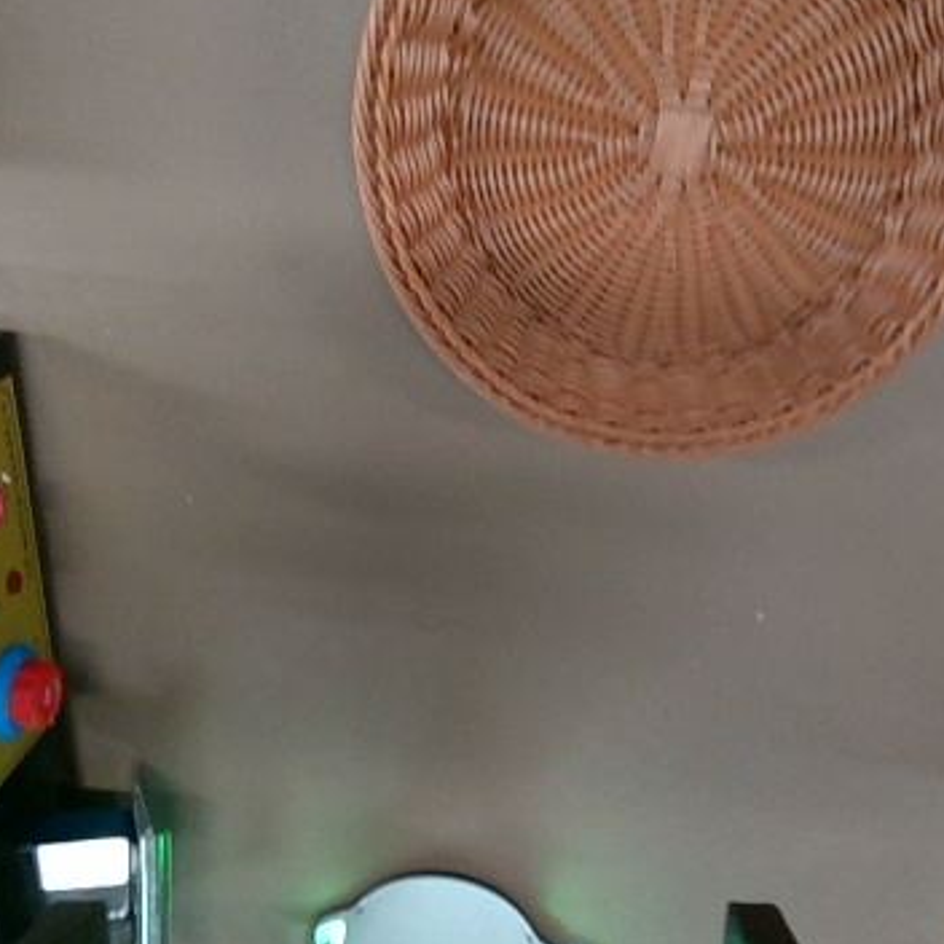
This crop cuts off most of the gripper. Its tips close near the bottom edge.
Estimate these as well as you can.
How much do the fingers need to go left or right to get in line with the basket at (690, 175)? 0.104 meters right
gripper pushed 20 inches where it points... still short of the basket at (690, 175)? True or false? False
